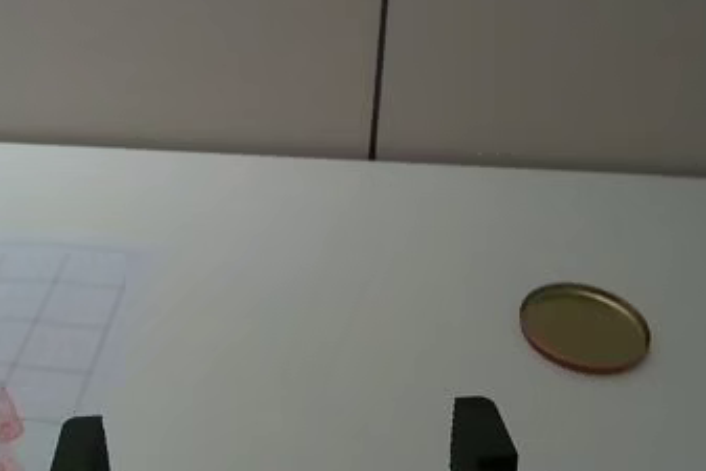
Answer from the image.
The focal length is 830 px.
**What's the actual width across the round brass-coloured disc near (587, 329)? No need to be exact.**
Probably around 7 cm.

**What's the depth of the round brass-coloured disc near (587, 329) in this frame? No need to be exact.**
Maybe 44 cm.

